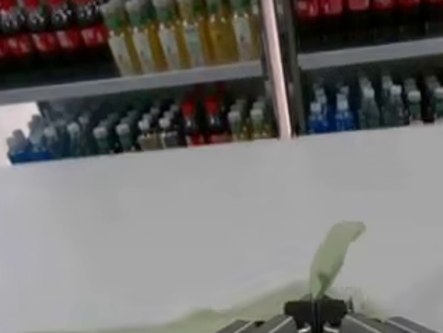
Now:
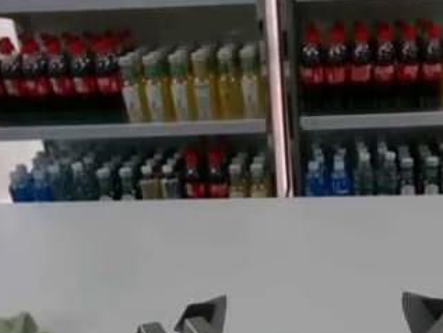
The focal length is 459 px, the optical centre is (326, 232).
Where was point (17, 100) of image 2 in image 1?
[1, 61]
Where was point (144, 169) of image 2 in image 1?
[142, 125]
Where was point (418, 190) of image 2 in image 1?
[427, 123]
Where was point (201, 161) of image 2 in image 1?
[199, 111]
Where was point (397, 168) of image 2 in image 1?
[404, 103]
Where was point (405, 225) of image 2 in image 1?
[412, 160]
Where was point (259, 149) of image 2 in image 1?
[257, 94]
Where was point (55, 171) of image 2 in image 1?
[51, 134]
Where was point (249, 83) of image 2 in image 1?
[240, 22]
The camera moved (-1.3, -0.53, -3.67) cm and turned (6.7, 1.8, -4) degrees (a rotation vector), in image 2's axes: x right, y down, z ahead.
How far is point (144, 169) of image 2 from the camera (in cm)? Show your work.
In image 1: (142, 125)
Lens distortion: small
Corrected for the turn = (142, 125) rotated by (-6.7, -1.8, 4) degrees = (135, 166)
Shift in x = 135 - 144 = -9 px, too small to triangulate
Depth ≈ 144.2 cm
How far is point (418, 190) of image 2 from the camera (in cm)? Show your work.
In image 1: (427, 123)
Lens distortion: small
Corrected for the turn = (427, 123) rotated by (-6.7, -1.8, 4) degrees = (415, 185)
Shift in y = 185 - 190 = -5 px, too small to triangulate
Depth ≈ 148.0 cm
